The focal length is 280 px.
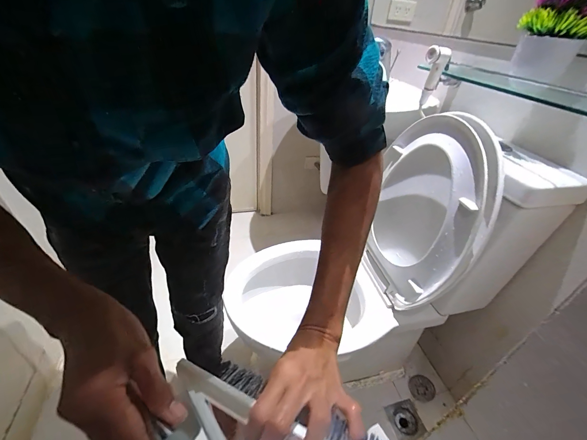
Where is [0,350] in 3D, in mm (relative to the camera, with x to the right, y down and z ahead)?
(-745, 333, 713)

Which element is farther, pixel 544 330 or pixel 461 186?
pixel 461 186

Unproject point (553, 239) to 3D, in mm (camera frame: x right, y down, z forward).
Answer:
(583, 43, 630)

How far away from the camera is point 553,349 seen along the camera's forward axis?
35.1cm

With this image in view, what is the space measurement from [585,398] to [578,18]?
53.9 cm

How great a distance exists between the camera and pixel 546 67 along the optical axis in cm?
50.5

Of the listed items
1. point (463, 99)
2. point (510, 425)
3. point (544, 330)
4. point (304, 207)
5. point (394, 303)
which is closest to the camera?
point (544, 330)

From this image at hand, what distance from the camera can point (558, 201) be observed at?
49.2cm

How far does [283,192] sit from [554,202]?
1212 mm

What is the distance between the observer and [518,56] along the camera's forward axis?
1.682 ft

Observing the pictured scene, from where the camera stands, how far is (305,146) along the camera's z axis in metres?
1.45

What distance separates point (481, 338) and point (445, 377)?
0.24 meters

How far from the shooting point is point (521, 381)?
0.39 meters

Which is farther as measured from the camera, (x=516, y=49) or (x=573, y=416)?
(x=516, y=49)

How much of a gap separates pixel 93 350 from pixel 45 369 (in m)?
0.92

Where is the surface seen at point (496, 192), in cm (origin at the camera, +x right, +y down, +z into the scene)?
(35.1, -4.7, 48.6)

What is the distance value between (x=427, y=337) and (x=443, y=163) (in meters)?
0.71

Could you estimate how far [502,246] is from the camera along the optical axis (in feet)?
1.78

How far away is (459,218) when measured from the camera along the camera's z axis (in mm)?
527

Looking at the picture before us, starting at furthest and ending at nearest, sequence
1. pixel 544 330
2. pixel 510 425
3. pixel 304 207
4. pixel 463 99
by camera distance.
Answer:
pixel 304 207, pixel 463 99, pixel 510 425, pixel 544 330

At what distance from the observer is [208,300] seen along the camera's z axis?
57.3 cm

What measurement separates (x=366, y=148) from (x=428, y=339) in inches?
37.58

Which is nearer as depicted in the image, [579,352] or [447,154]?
[579,352]
